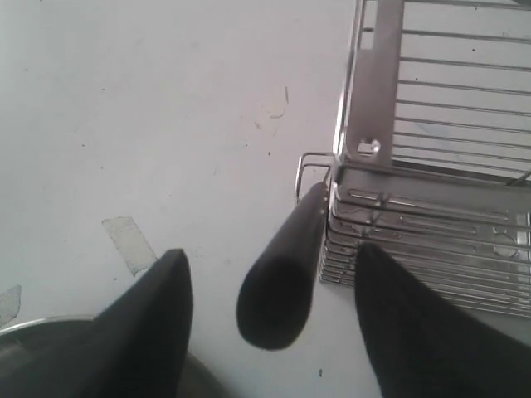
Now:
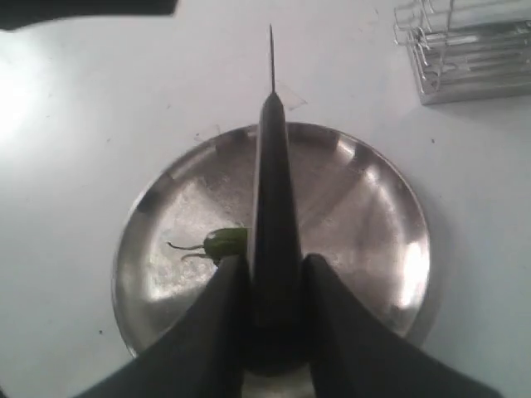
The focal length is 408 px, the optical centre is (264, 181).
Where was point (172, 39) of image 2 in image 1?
out of view
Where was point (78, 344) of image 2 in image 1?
out of view
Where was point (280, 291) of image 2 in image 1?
moved
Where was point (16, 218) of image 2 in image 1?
out of view
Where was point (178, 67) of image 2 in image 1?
out of view
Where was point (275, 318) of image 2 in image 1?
moved
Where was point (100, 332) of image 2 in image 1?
out of view
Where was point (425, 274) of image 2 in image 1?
out of view
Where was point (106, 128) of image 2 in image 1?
out of view
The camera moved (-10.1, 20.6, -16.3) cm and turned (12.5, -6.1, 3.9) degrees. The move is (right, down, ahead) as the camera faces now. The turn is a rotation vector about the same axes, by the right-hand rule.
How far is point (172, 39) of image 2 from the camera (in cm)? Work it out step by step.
In image 1: out of view, so can't triangulate
Estimated depth ≈ 56.4 cm
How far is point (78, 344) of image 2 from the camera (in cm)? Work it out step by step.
In image 1: out of view, so can't triangulate
Estimated depth ≈ 33.5 cm
